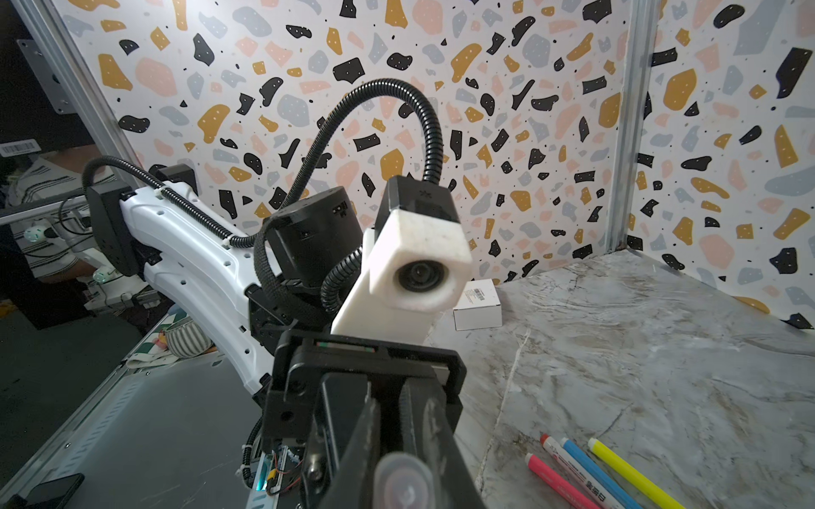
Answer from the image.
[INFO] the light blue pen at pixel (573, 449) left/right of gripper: right
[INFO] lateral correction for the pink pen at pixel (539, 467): right
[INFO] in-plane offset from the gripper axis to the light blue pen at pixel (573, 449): right 20.7 cm / down 26.7 cm
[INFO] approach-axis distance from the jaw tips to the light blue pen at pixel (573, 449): 15.0 cm
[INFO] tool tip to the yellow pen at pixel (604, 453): 38.3 cm
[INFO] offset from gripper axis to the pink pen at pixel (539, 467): right 16.2 cm / down 27.7 cm
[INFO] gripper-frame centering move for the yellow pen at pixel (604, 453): right 23.9 cm / down 26.2 cm
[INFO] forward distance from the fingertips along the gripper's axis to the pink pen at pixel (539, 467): 13.6 cm
